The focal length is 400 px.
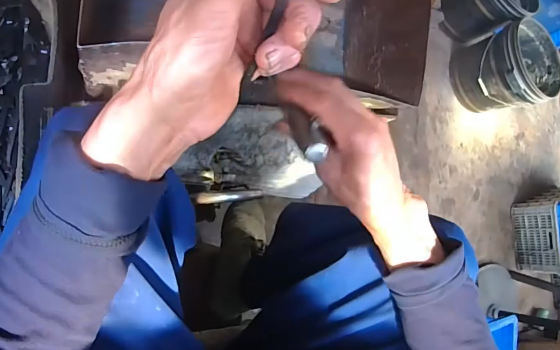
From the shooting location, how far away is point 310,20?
204mm

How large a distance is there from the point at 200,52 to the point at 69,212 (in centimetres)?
11.1

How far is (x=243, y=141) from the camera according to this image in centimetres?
56.3

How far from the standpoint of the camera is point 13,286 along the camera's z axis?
198 mm

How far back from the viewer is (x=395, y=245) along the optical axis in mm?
332

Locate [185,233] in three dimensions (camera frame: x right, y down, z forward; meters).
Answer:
(-0.086, 0.052, 0.348)

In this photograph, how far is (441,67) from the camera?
168.2cm

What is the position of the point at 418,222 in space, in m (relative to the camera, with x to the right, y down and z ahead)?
(0.126, 0.043, 0.342)

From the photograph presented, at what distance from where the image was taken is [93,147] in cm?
19.5

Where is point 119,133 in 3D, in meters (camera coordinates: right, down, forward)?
(-0.083, -0.021, 0.192)

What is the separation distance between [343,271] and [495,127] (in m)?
1.805

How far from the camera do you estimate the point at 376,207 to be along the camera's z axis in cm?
32.6

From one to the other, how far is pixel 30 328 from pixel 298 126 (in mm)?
243

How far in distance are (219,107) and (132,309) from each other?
0.583ft

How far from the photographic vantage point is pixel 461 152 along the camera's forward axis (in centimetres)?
170.0

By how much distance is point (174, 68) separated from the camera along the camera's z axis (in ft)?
0.580
